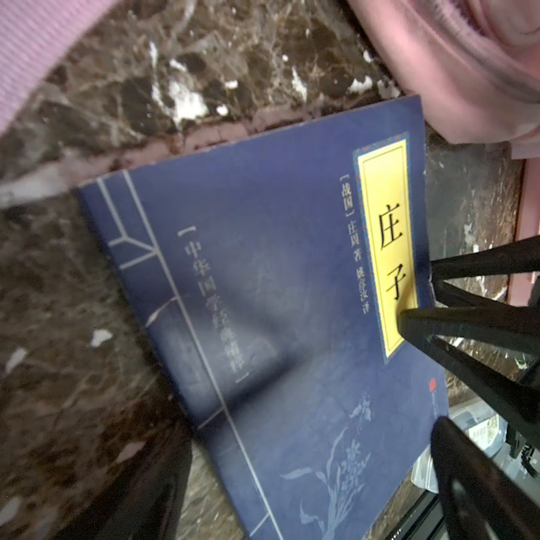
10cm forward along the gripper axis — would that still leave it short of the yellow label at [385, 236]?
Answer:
No.
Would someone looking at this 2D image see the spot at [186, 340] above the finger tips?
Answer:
Yes.
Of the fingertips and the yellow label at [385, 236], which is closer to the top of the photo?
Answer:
The yellow label at [385, 236].
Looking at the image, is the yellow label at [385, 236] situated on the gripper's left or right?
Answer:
Right.
